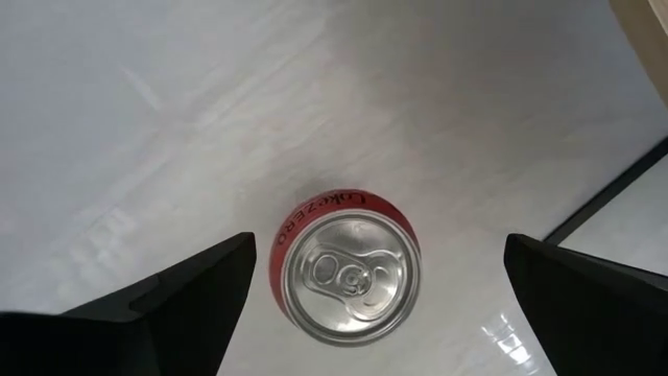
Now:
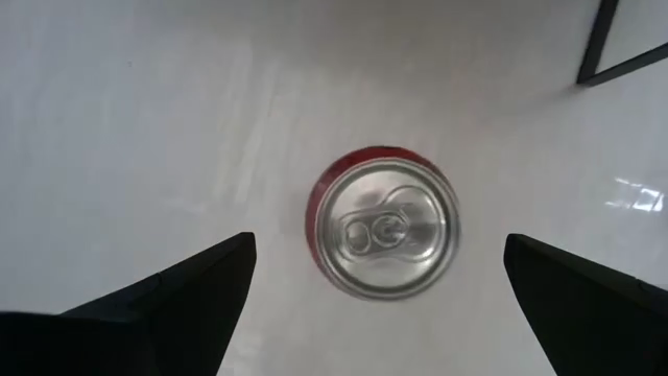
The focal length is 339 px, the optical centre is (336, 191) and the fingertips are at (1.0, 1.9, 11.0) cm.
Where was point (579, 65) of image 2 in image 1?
[550, 232]
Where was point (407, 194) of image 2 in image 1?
[387, 261]
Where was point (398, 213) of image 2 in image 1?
[370, 271]
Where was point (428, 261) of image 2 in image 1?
[367, 324]
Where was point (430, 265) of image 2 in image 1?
[367, 328]
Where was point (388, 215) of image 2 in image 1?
[361, 268]
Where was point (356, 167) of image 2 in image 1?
[363, 211]
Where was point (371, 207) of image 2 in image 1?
[351, 253]
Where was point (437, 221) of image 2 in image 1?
[395, 295]
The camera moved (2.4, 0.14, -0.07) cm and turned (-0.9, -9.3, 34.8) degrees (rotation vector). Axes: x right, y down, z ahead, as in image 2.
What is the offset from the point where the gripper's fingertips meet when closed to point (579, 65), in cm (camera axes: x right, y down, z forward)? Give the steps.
In image 1: (550, 232)
Lens distortion: small
With the camera's turn undone = (550, 232) rotated by (0.9, 9.3, -34.8) degrees = (615, 68)
Parallax in x = 615 - 579 = 36 px
Pixels from centre = 615 - 336 = 279 px
Depth = (focal length × move right - pixels from centre × move ahead) / parallax = (339 × 2.4 - 279 × (-0.07)) / 36 = (813.6 - (-19.53)) / 36 = 833.13 / 36 = 23.1 cm
Right of the camera ≈ 16.8 cm
Down from the camera ≈ -8.8 cm
From the fingertips = (right, down, depth) - fingertips = (16.8, -8.8, 23.1) - (1.0, 1.9, 11.0) = (15.8, -10.7, 12.1) cm
Would closing now pinch that exact spot? no
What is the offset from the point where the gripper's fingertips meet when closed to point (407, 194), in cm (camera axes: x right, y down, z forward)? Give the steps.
In image 1: (387, 261)
Lens distortion: small
With the camera's turn undone = (387, 261) rotated by (0.9, 9.3, -34.8) degrees = (473, 199)
Parallax in x = 473 - 407 = 66 px
Pixels from centre = 473 - 336 = 137 px
Depth = (focal length × move right - pixels from centre × move ahead) / parallax = (339 × 2.4 - 137 × (-0.07)) / 66 = (813.6 - (-9.59)) / 66 = 823.19 / 66 = 12.5 cm
Right of the camera = (x - centre x) × depth / focal length = (407 - 336) × 12.5 / 339 = 2.6 cm
Down from the camera = (y - centre y) × depth / focal length = (194 - 191) × 12.5 / 339 = 0.1 cm
From the fingertips = (right, down, depth) - fingertips = (2.6, 0.1, 12.5) - (1.0, 1.9, 11.0) = (1.6, -1.8, 1.5) cm
Would closing now pinch that exact spot? no
